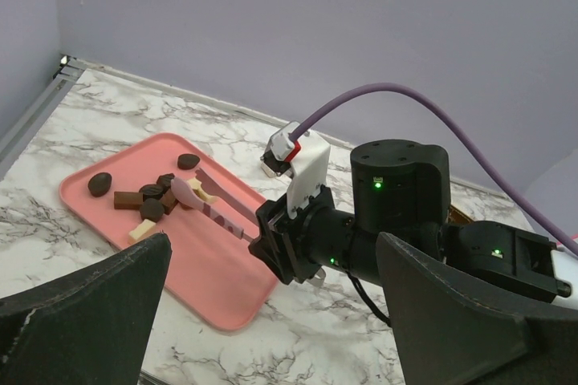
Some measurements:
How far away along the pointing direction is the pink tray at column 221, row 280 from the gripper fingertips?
12.9 centimetres more.

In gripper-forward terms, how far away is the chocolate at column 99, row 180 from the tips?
Approximately 23.4 centimetres.

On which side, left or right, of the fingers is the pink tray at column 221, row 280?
Going by the photo, left.

